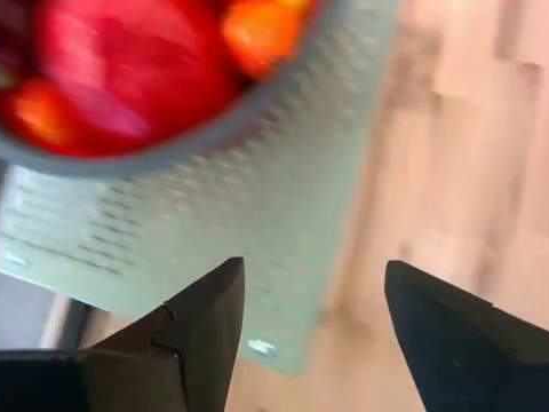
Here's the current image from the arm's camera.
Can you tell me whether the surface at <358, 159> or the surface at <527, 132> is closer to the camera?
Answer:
the surface at <358, 159>
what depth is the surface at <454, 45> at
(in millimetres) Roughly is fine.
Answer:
~349 mm
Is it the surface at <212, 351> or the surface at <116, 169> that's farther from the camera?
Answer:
the surface at <116, 169>
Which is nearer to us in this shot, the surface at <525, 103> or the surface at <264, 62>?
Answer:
the surface at <264, 62>
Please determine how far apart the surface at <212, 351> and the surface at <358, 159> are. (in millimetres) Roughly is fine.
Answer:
~160 mm
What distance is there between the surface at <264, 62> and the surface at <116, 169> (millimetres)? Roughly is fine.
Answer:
~71 mm
